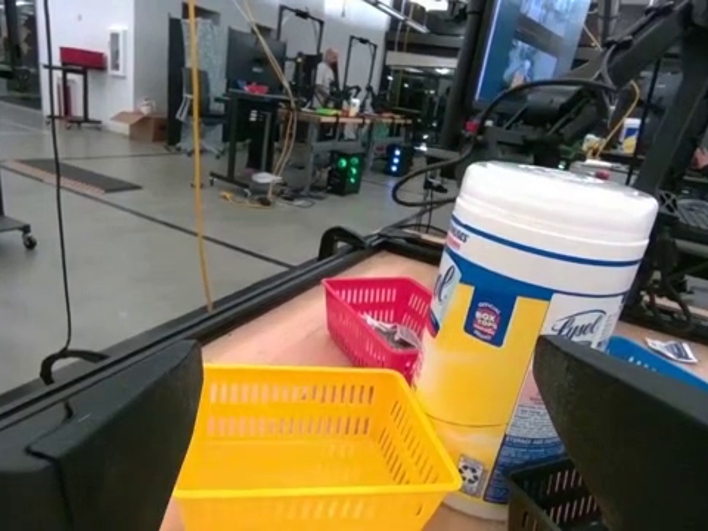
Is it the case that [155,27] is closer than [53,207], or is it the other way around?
[53,207]

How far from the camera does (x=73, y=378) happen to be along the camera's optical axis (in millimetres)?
347

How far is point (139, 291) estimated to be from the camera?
6.368ft

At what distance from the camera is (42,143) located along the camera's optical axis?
3884mm

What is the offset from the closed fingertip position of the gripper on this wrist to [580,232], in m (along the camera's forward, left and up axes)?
(0.150, -0.117, 0.038)

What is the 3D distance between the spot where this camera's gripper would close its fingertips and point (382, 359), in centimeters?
30.5

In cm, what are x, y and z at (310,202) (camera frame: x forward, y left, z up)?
(372.3, 34.6, 48.8)

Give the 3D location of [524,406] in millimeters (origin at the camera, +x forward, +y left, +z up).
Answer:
(291, -101, -84)

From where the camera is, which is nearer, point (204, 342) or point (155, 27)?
point (204, 342)

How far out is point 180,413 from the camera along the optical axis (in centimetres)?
9.2

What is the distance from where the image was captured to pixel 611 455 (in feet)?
0.278

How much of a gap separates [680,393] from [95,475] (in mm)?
88

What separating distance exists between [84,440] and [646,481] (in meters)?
0.084

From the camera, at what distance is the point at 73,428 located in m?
0.062

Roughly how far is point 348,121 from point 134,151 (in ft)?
6.460

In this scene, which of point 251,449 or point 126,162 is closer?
point 251,449

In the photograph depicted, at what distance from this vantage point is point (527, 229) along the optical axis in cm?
26.6

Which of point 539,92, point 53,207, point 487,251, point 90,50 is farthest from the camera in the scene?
point 90,50

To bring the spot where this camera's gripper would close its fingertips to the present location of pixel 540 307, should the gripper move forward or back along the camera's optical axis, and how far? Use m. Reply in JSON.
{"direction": "forward", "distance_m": 0.166}

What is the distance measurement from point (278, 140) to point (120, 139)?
5.881ft

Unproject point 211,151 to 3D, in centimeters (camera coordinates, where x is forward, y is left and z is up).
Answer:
(455.0, 138.4, 110.8)

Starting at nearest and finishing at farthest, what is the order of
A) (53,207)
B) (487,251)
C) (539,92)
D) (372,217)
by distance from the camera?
(487,251)
(539,92)
(53,207)
(372,217)

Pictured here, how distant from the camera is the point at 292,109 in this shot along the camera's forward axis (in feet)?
11.864

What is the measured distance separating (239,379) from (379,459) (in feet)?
0.364

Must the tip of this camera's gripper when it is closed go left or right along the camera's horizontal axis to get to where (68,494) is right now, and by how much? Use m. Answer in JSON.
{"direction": "left", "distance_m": 0.040}

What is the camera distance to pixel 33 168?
344.3 cm
